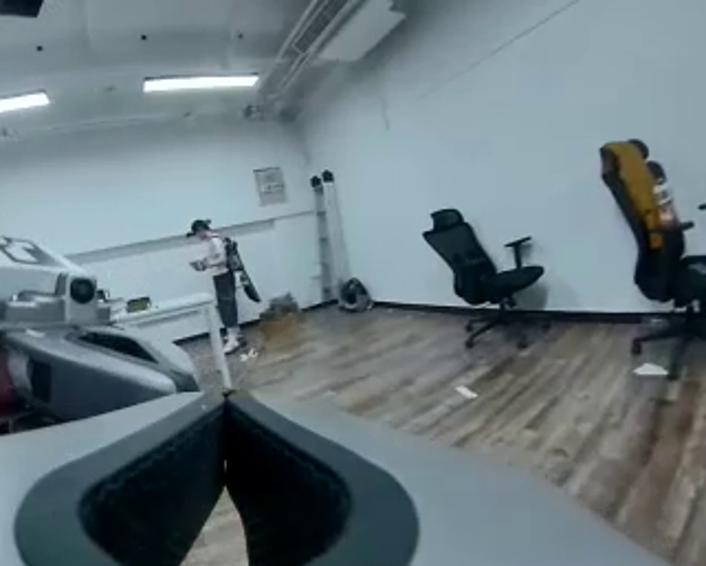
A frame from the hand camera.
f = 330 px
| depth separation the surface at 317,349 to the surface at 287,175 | 1.47 m |
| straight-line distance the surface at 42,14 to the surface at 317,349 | 4.23 m |
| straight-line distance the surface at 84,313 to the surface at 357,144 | 4.31 m |
